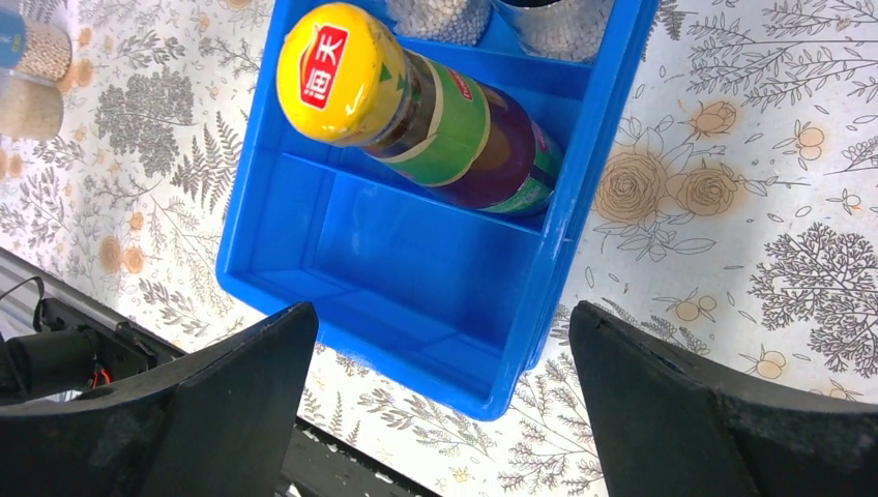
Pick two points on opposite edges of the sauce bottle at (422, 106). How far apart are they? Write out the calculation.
Real size ≈ 3.5 cm
Endpoints: (394, 170), (442, 65)
Size in the image = sqrt((442 - 394)^2 + (170 - 65)^2) = 115 px
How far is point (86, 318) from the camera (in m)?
0.477
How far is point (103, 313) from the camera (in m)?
0.471
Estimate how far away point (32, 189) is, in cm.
53.0
